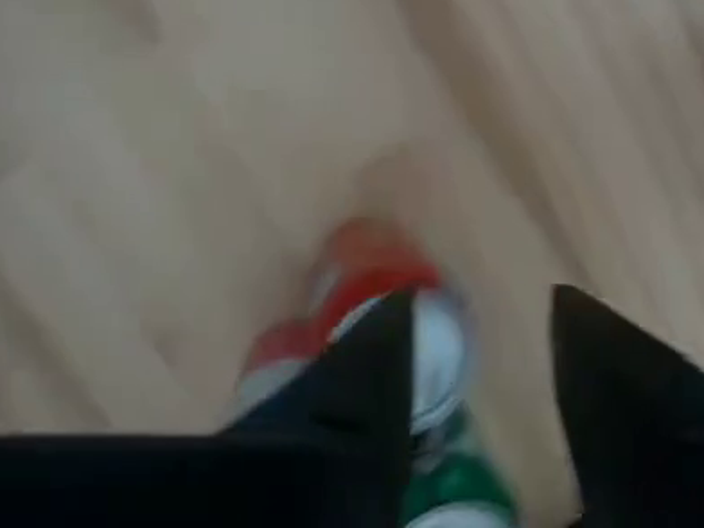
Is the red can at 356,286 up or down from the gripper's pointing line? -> down
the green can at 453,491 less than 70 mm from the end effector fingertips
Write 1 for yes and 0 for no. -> 0
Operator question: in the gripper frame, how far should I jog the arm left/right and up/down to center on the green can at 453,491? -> right 4 mm; down 127 mm
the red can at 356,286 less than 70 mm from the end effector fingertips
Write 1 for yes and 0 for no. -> 0
